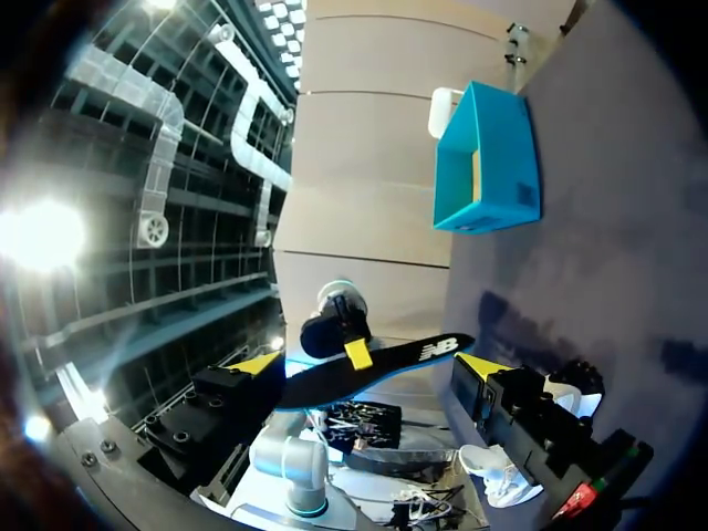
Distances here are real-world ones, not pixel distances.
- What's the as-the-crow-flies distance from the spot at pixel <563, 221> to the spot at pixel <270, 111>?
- 21.4 ft
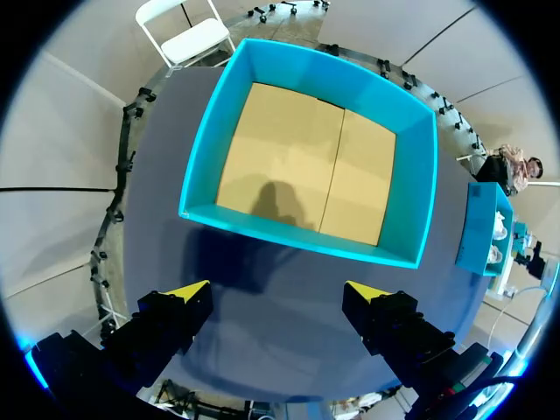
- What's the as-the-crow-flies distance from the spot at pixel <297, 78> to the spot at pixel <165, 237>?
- 1.4 ft
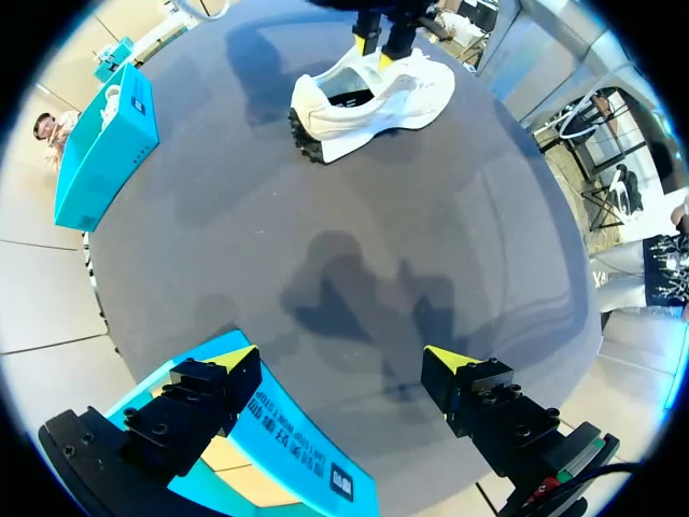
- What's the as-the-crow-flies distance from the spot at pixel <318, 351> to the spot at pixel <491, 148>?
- 1.4 ft
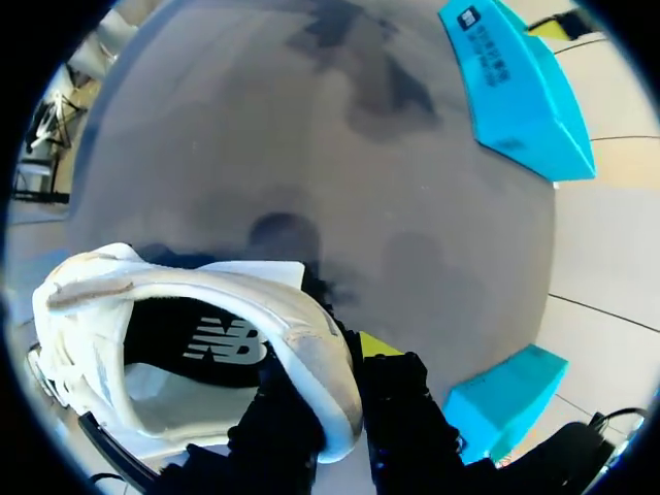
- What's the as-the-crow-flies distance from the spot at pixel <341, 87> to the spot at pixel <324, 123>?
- 0.2 ft
